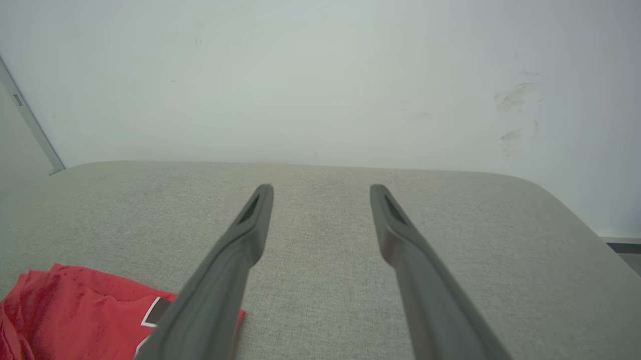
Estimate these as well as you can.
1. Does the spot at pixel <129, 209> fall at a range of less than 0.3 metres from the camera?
No.
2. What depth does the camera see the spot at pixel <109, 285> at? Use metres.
0.243 metres.
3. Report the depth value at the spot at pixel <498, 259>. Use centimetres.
28.2 centimetres.
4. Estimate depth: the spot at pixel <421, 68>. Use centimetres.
53.8 centimetres.
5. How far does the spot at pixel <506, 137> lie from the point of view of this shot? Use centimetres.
57.5 centimetres.
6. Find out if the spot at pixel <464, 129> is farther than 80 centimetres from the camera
No.
